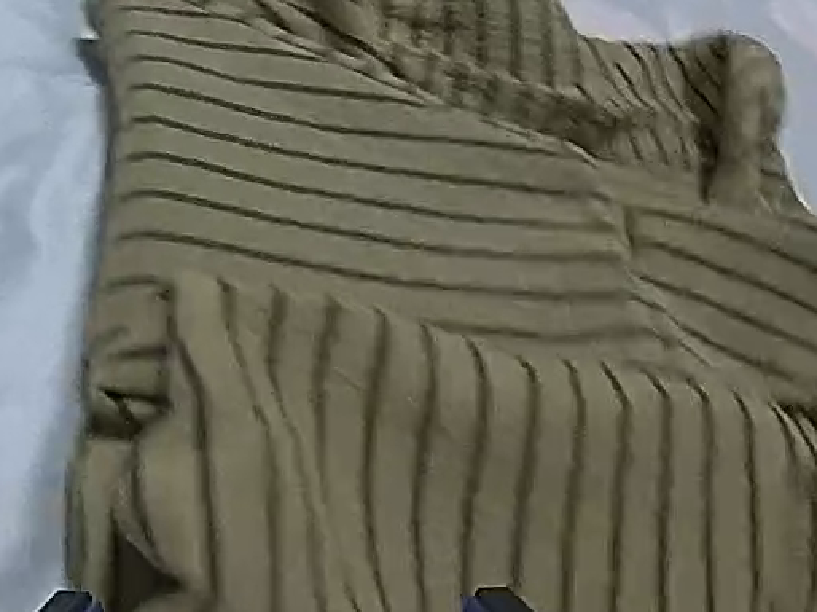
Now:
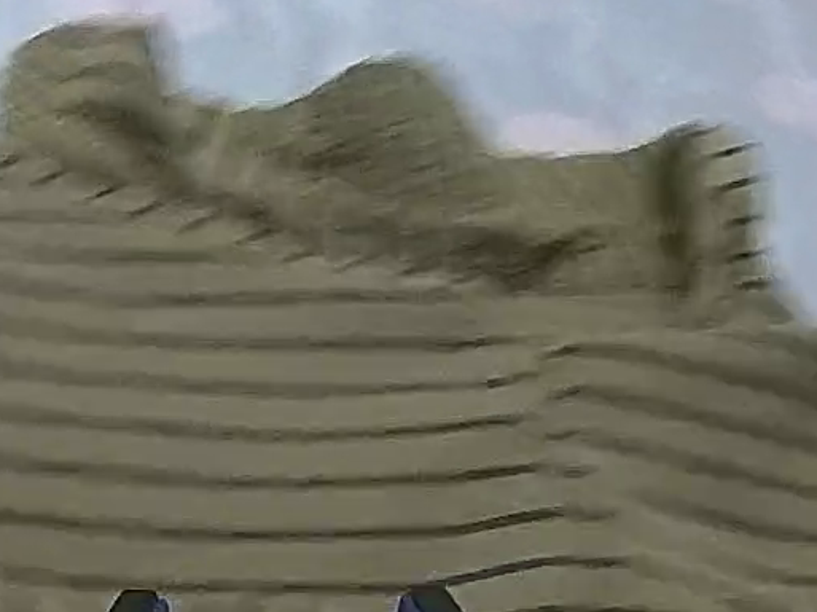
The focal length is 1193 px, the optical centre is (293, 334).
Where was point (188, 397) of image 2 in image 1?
[375, 214]
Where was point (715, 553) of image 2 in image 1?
[750, 386]
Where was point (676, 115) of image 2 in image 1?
[706, 18]
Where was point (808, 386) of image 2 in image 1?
out of view
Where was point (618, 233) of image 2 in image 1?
[663, 117]
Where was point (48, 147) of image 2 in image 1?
out of view
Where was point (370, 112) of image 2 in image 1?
out of view
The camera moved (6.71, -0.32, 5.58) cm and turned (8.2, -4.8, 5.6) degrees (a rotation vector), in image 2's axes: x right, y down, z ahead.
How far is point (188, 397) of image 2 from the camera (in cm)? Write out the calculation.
Same point in image 1: (375, 214)
Lens distortion: small
Corrected for the turn = (375, 214) rotated by (-8.2, 4.8, -5.6) degrees = (472, 372)
Disparity in x = 472 − 188 = 284 px
Pixels from centre = 472 − 293 = 179 px
Depth = (focal length × move right − pixels from centre × move ahead) / disparity = (1193 × 6.71 − 179 × 5.58) / 284 = (8005.03 − 998.82) / 284 = 7006.21 / 284 = 24.7 cm
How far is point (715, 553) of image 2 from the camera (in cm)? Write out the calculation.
Same point in image 1: (750, 386)
Lens distortion: too large to triangulate
Depth ≈ 25.8 cm
